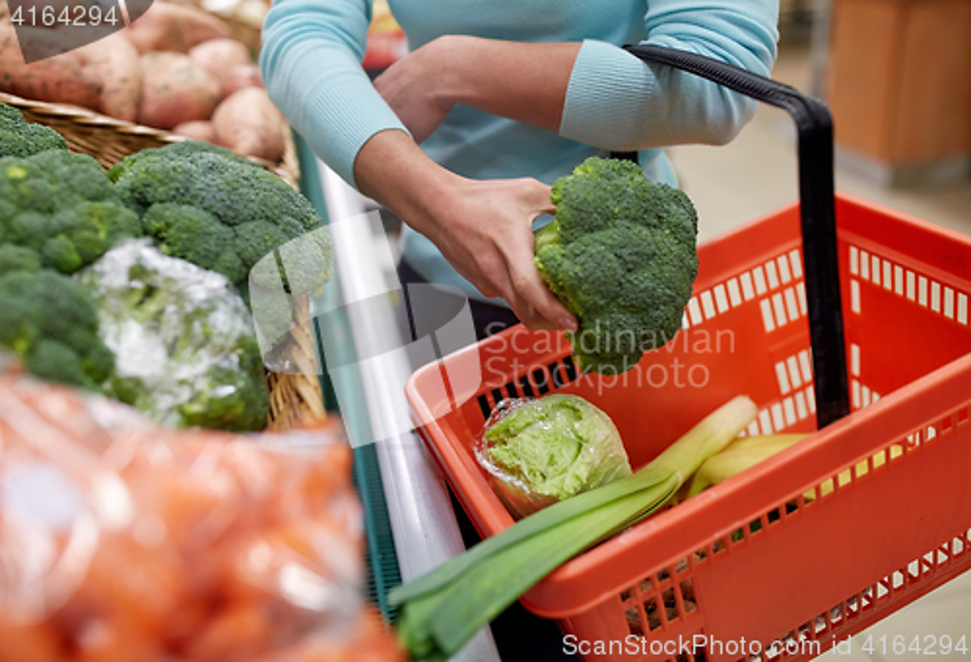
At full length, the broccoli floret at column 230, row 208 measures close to 16.7 cm.
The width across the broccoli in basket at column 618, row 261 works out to 12.9 cm.
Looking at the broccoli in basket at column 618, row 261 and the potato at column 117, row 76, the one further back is the potato.
